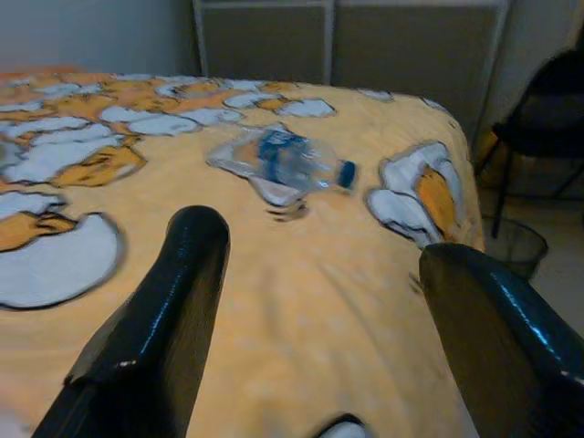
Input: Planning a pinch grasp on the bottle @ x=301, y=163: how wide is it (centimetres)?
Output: 6.0 centimetres
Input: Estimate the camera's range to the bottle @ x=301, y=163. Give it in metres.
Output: 0.418 metres
